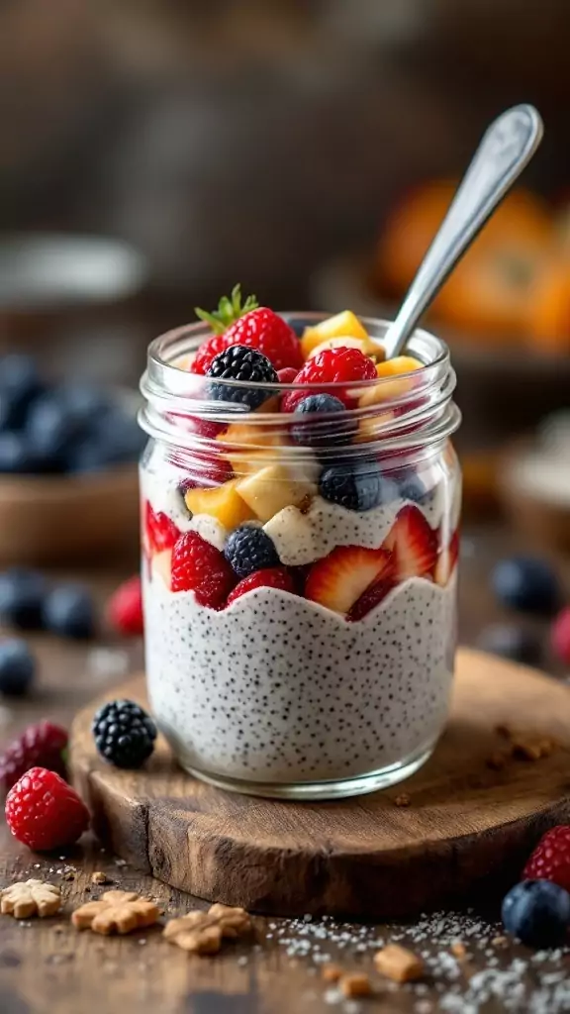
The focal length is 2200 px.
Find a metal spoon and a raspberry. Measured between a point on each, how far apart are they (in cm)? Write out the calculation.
Metal spoon: at (470, 211), depth ≈ 55.6 cm
Raspberry: at (332, 373), depth ≈ 51.5 cm
Gap across the image ≈ 5.6 cm
Depth gap = 55.6 - 51.5 = 4.1 cm
Distance = √(gap across the image² + depth gap²) = √(5.6² + 4.1²) = 6.9 cm
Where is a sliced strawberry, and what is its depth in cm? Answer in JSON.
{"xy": [344, 576], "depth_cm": 51.5}
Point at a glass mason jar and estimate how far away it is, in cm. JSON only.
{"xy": [319, 560], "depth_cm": 51.1}
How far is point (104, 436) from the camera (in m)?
0.749
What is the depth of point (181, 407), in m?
0.525
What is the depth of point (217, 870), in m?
0.514
